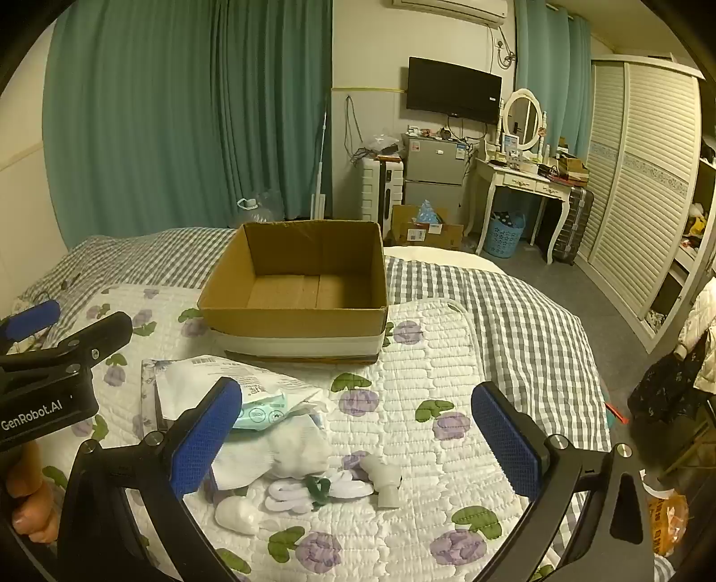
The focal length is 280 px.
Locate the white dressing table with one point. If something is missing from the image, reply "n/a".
(523, 178)

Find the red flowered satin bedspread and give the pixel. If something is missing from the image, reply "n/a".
n/a

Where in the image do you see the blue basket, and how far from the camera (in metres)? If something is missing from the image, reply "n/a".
(504, 234), 1.8 meters

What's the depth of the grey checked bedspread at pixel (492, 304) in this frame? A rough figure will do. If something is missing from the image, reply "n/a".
0.4 meters

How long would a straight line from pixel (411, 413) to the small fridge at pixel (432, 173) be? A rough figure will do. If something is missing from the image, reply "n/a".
1.7 meters

